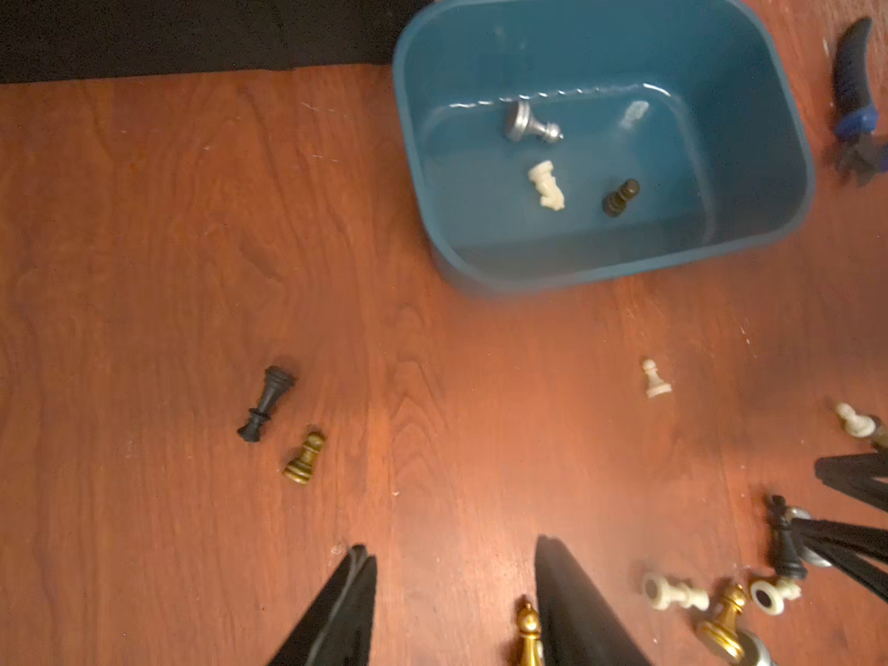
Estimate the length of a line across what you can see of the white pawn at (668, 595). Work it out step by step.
Real size ≈ 4.3 cm
Edges: (642, 586), (707, 609)
Size in pixels = √((707 − 642)² + (609 − 586)²) = 69 px
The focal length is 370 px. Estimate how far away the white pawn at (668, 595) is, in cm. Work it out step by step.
Distance = focal length × real size / size in pixels = 370 × 4.3 / 69 = 23.1 cm
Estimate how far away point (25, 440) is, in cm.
21.0
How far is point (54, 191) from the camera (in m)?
0.231
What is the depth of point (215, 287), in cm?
23.6
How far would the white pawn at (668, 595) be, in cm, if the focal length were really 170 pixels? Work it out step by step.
Distance = focal length × real size / size in pixels = 170 × 4.3 / 69 = 10.6 cm
